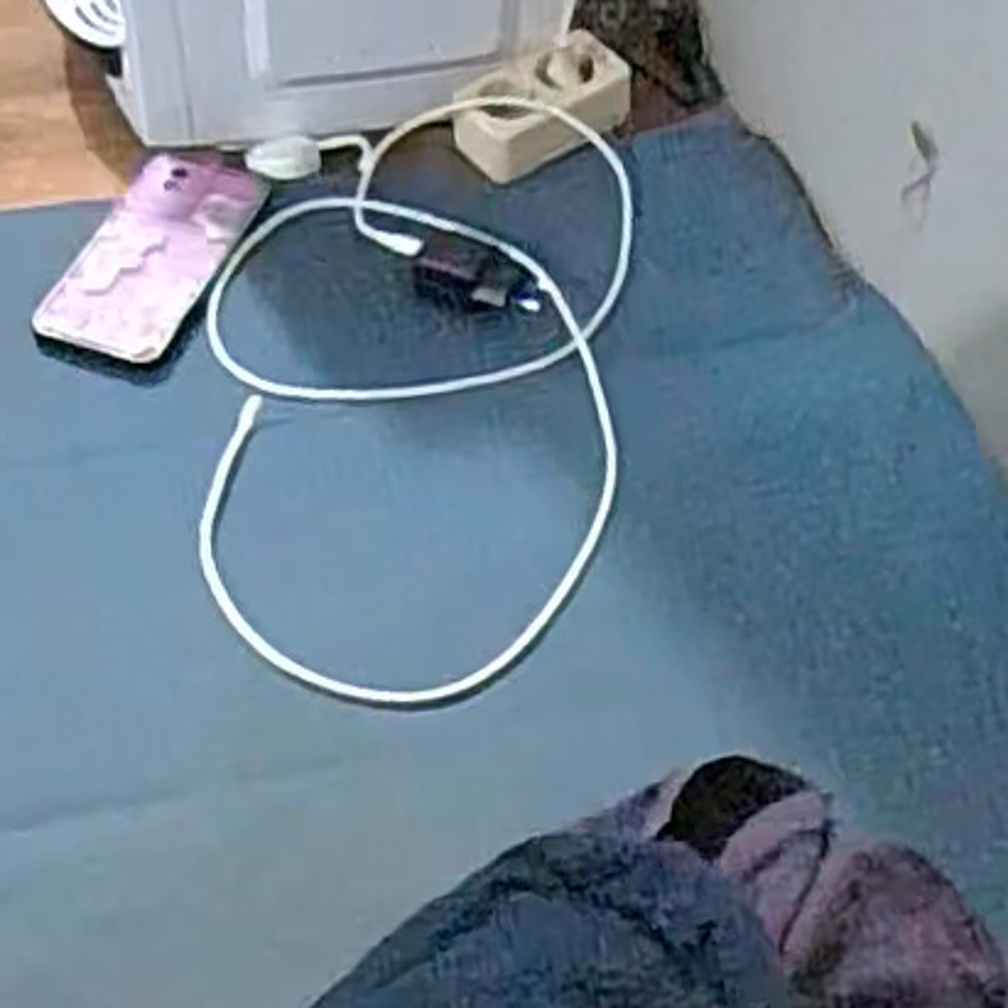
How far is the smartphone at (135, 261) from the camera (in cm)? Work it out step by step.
Edge pixels: (231, 162), (83, 356)
Real size parallel to the image plane ≈ 14.2 cm
Size in the image = √((231 - 83)² + (356 - 162)²) = 244 px
Focal length ≈ 1480 px
Distance from the camera = focal length × real size / size in the image = 1480 × 14.2 / 244 = 86.1 cm
